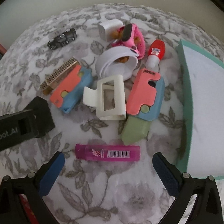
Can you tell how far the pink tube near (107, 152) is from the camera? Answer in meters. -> 0.116 meters
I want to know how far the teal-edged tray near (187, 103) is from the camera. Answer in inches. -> 4.7 inches
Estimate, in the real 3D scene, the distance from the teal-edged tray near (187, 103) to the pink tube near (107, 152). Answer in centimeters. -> 12.3 centimeters
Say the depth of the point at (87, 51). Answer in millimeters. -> 181 millimeters
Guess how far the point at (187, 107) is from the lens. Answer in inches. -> 4.6 inches
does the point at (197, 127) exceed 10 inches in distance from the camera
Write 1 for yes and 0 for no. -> 0
